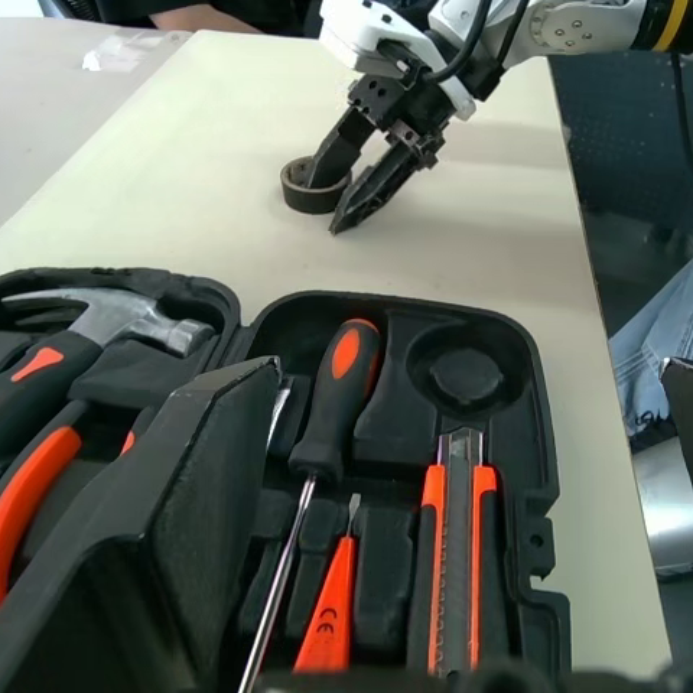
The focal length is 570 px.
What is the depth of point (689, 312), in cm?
76.5
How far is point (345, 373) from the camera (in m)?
0.26
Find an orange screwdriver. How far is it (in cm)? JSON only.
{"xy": [327, 643], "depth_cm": 18.6}
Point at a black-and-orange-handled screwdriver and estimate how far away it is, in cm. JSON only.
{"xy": [458, 620], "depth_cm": 19.1}
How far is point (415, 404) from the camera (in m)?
0.26
